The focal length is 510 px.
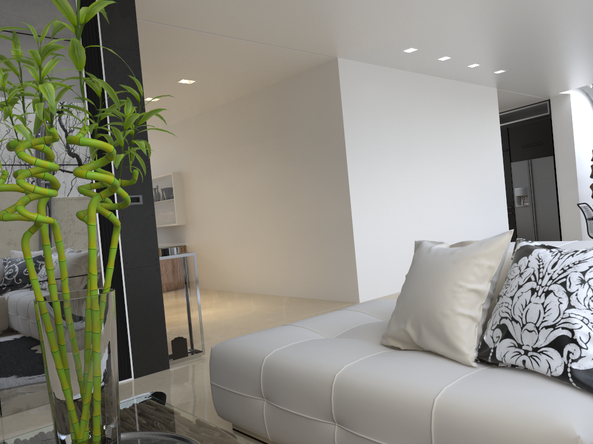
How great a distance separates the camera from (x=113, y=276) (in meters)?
3.74

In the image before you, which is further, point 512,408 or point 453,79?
point 453,79

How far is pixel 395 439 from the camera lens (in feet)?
5.84

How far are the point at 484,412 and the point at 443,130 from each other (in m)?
6.36

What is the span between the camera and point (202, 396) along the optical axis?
10.7ft

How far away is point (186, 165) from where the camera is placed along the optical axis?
8.81 metres

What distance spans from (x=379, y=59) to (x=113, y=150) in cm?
550

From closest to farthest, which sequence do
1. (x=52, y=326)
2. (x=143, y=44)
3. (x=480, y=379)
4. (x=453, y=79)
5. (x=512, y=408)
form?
(x=52, y=326) < (x=512, y=408) < (x=480, y=379) < (x=143, y=44) < (x=453, y=79)

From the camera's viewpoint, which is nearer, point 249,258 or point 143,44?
point 143,44

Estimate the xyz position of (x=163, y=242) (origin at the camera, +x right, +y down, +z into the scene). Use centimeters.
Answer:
(-252, 39, 969)

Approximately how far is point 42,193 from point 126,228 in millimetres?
2756

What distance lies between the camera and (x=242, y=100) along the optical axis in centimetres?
747

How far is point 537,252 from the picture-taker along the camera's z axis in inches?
76.4

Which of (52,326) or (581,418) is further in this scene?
(581,418)

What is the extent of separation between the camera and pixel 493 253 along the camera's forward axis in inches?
80.3

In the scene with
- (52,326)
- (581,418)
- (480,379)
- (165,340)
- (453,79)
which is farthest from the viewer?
(453,79)

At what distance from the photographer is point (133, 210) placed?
3856 mm

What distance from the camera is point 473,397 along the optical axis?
64.2 inches

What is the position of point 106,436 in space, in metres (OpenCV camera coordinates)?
(-0.50, 0.56, 1.34)

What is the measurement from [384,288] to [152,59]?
12.4 ft

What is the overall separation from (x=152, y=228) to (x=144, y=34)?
6.54 feet

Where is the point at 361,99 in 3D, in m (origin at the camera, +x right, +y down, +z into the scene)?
(0.80, -1.50, 6.27)

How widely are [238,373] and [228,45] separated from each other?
12.5 ft
